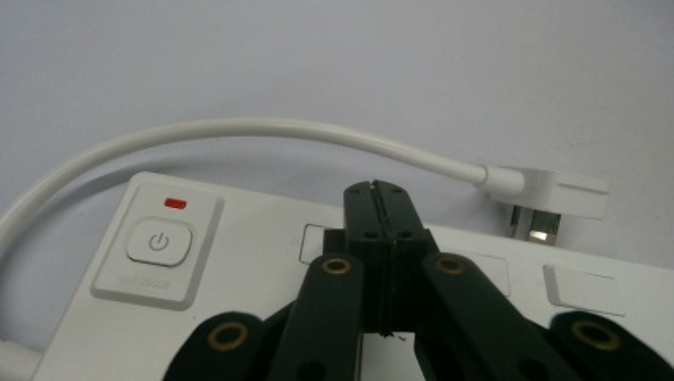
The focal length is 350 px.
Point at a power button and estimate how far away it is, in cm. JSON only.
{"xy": [159, 240], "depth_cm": 10.6}
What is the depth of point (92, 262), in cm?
10.2
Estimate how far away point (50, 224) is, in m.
0.130
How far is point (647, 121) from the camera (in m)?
0.213
